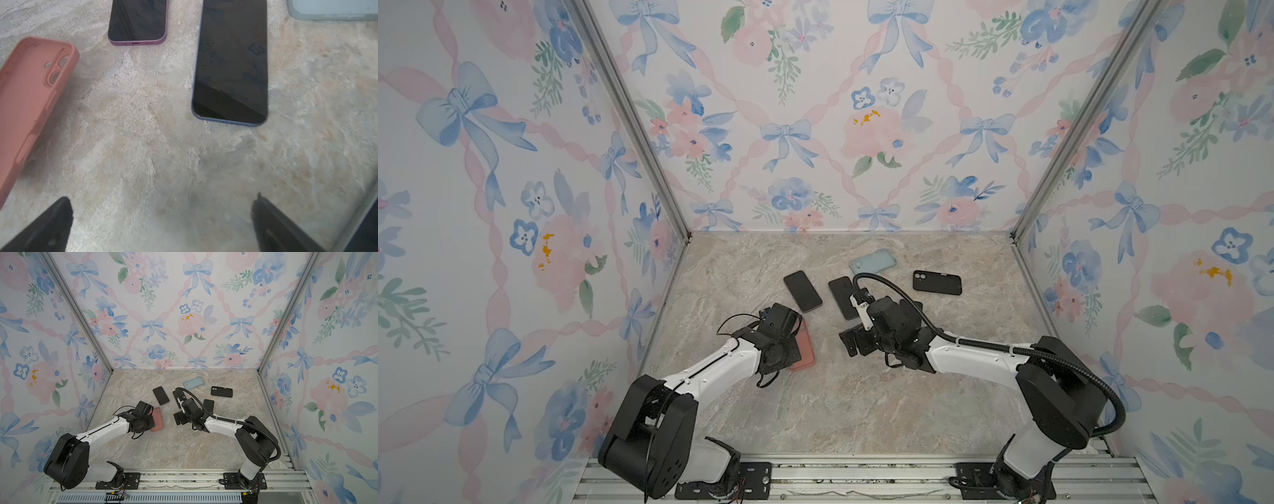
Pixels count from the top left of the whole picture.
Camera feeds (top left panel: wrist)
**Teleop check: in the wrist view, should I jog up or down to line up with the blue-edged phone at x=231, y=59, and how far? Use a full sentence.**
In the wrist view, the vertical jog that puts the tool tip in line with the blue-edged phone at x=231, y=59 is 34 mm up.

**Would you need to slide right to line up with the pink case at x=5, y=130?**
No.

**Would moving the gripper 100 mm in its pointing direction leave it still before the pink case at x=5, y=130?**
No.

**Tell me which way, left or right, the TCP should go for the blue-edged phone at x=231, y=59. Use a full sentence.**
Measured against the claw, the blue-edged phone at x=231, y=59 lies right.

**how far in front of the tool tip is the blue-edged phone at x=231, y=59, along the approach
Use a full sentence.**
Only counting the approach direction, the blue-edged phone at x=231, y=59 is forward of the fingertip plane by 132 mm.

